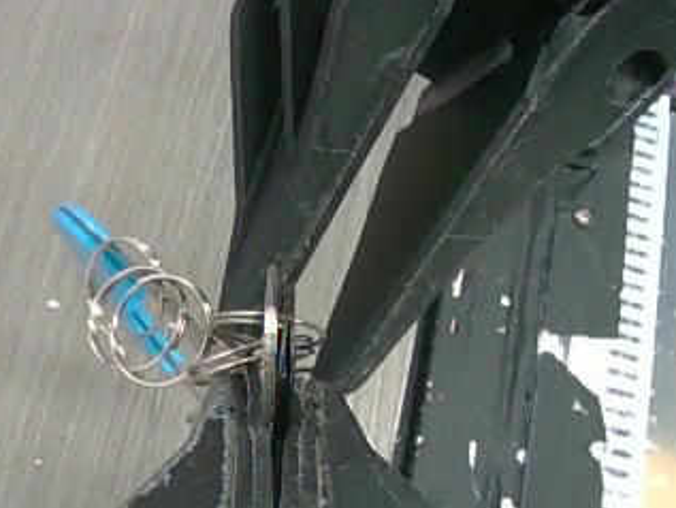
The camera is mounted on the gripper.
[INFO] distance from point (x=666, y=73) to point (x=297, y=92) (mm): 62
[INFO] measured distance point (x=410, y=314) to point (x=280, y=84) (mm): 57
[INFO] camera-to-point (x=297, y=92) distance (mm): 154
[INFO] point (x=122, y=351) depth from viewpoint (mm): 422
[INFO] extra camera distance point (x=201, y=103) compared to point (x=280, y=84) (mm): 303
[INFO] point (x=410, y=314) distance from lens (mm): 154
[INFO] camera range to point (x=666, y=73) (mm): 136
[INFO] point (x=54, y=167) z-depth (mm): 448
